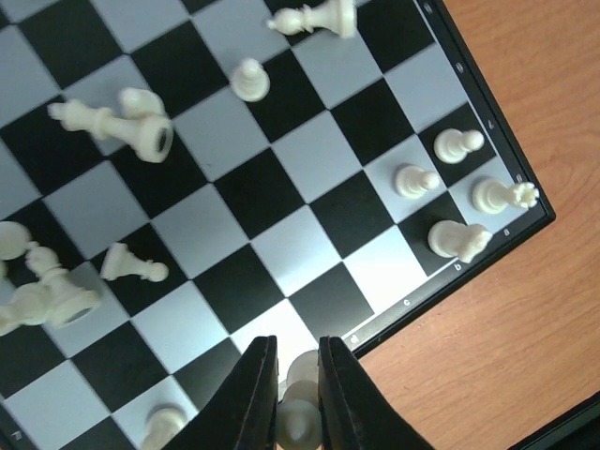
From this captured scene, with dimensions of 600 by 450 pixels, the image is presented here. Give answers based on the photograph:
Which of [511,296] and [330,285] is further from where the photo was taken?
[511,296]

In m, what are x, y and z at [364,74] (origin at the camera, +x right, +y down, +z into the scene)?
(0.032, -0.071, 0.170)

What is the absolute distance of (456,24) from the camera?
19.2 cm

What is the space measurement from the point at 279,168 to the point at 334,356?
4.15 inches

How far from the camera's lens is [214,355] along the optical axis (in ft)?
0.553

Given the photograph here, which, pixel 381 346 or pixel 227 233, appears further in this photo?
pixel 381 346

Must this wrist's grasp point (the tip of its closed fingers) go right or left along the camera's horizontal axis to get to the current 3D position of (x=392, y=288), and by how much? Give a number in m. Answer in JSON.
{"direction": "right", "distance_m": 0.046}

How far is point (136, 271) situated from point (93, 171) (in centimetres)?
4.7

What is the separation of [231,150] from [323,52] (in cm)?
6.2

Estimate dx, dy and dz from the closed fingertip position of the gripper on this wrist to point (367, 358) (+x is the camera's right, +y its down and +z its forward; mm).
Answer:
(37, 37, 102)

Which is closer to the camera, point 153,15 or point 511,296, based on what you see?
point 153,15

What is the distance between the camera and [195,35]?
15.9 centimetres

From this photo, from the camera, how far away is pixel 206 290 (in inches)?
6.54

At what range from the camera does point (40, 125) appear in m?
0.152

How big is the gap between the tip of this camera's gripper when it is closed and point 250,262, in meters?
0.078

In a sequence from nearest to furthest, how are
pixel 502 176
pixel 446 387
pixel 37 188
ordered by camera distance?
1. pixel 37 188
2. pixel 502 176
3. pixel 446 387

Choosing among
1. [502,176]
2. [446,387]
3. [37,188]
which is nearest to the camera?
[37,188]

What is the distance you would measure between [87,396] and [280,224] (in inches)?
4.56

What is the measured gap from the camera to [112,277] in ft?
0.491

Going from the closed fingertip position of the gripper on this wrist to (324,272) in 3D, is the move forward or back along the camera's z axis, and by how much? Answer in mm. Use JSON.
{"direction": "forward", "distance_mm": 78}

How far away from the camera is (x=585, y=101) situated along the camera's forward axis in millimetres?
206

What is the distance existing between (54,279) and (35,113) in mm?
70

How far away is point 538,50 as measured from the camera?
200 millimetres

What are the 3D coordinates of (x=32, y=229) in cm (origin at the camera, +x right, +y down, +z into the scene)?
(-11.3, 0.1, 15.5)

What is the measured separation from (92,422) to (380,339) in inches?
5.43

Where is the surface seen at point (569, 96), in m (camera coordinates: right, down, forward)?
(0.154, -0.074, 0.204)

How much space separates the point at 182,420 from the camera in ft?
0.540
